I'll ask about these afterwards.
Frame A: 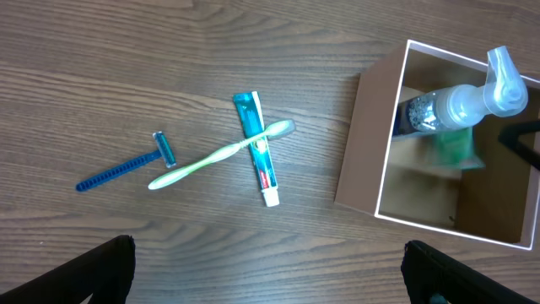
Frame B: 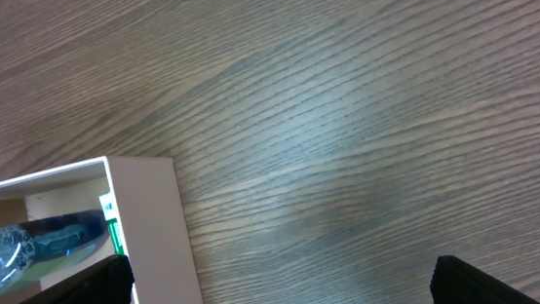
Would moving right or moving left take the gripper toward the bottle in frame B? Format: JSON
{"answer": "left"}

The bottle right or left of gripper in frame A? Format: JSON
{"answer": "right"}

